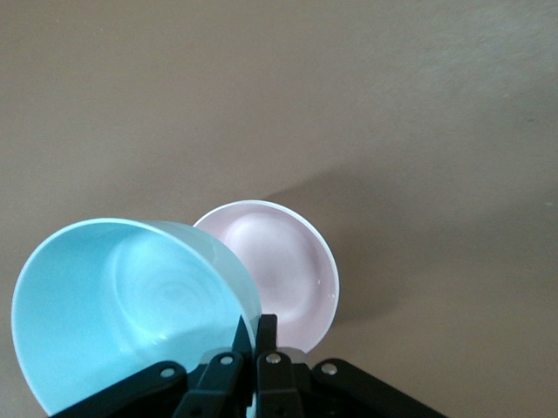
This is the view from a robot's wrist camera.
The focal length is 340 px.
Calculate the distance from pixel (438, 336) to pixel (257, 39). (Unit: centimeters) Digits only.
26.7

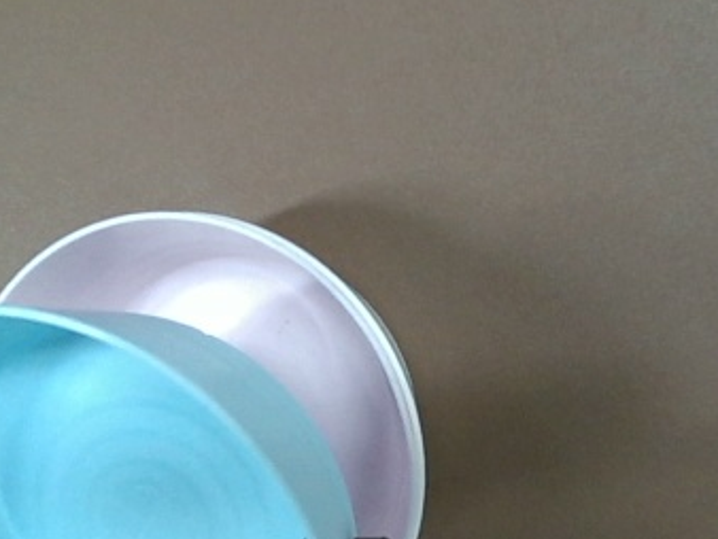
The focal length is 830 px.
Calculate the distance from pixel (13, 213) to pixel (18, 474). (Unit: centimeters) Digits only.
10.3

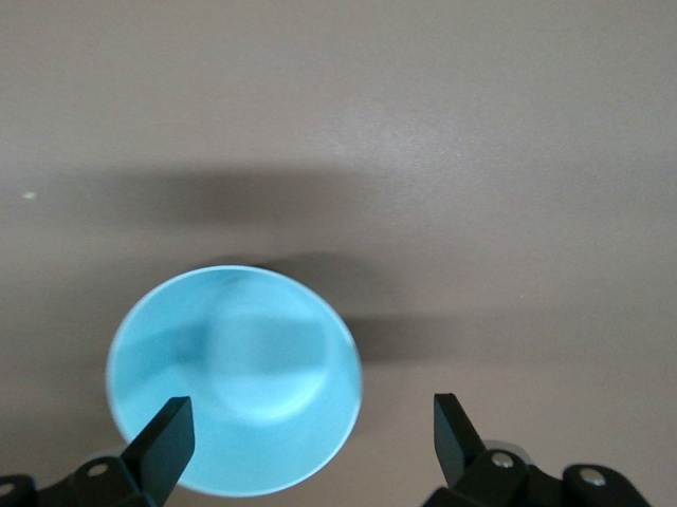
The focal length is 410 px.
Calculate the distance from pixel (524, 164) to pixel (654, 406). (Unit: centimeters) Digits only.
17.5

